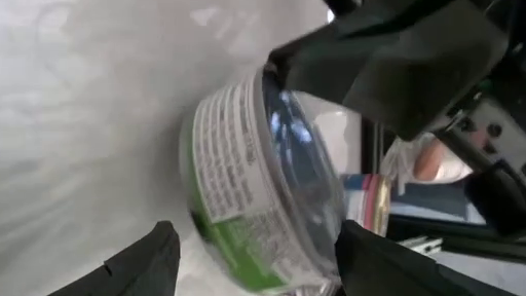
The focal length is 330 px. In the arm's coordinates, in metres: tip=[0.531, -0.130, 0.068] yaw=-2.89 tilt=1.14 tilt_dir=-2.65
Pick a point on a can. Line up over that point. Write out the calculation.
Can: at (264, 188)
Going straight down, the gripper lands at: (256, 238)
Error right in the picture ≈ -0.002 m
Error up in the picture ≈ 0.017 m
Picture right, in the arm's axes = (cos(yaw), sin(yaw)) = (cos(-2.89), sin(-2.89)) = (-0.969, -0.249)
Picture up, in the arm's axes = (-sin(yaw), cos(yaw)) = (0.249, -0.969)
Move = error right * picture right + error up * picture up = -0.002 * (-0.969, -0.249) + 0.017 * (0.249, -0.969) = (0.006, -0.016) m
Target = tip + move = (0.531, -0.130) + (0.006, -0.016) = (0.537, -0.146) m
Length of the move = sqrt(0.006^2 + (-0.016)^2) = 0.017 m
Already lined up (within 0.02 m)? 0.017 < 0.02, so yes
